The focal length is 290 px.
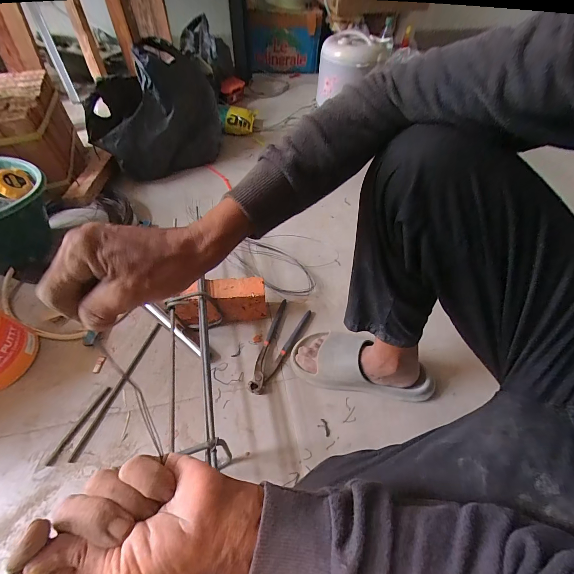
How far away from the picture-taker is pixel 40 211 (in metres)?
0.724

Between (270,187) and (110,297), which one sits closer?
(110,297)

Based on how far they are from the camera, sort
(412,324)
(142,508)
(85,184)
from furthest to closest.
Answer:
(85,184) > (412,324) > (142,508)

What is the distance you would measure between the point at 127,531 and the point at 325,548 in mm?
134

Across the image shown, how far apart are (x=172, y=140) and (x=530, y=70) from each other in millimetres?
1023

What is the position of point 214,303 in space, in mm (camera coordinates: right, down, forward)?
(-147, 34, 587)

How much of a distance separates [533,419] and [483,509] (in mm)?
111

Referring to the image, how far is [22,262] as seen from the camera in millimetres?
685

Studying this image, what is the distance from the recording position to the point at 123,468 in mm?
206

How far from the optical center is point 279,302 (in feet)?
2.262

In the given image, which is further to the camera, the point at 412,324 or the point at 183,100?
the point at 183,100

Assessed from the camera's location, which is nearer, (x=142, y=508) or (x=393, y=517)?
(x=142, y=508)

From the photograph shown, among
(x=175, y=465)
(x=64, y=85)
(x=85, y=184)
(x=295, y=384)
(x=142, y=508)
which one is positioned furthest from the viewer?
(x=64, y=85)

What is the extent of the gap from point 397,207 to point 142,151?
0.935 meters

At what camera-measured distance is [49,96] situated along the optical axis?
86.2 cm

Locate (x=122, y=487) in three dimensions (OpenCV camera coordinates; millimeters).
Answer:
(-115, 140, 201)

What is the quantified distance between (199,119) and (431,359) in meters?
1.006

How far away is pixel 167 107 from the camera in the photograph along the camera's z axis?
898mm

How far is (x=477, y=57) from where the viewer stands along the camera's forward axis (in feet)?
0.686

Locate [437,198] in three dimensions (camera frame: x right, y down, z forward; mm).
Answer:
(133, -78, 254)

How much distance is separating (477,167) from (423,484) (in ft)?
1.000

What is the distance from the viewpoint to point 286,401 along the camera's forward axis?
1.847 feet

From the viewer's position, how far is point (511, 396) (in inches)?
11.76
